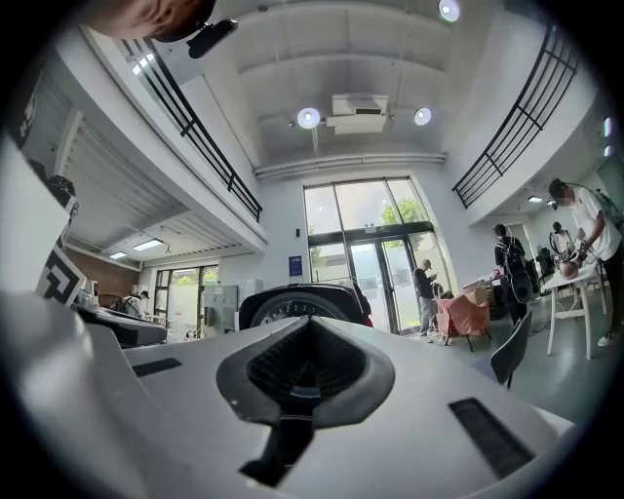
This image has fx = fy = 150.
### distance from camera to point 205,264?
Approximately 3.68 m.

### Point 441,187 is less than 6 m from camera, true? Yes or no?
yes

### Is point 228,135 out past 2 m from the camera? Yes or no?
yes

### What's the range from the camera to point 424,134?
That's 3.53 m.

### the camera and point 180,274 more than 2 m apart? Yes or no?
yes

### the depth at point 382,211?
Its depth is about 3.76 m.

